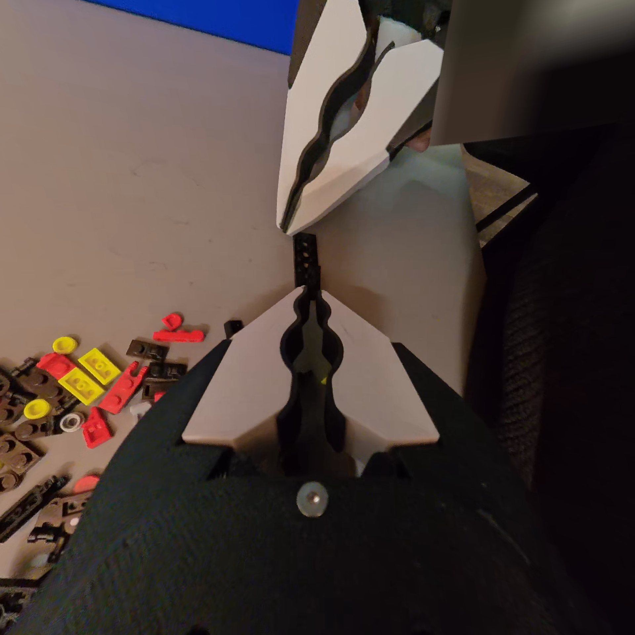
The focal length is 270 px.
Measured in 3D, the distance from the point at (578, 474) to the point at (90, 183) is twenty-nine centimetres.
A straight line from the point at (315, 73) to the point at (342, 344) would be thirteen centimetres long.
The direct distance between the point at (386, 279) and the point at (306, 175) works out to nine centimetres.
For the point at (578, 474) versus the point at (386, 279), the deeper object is the point at (386, 279).
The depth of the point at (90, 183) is fifteen centimetres.
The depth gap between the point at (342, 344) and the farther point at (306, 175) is five centimetres.
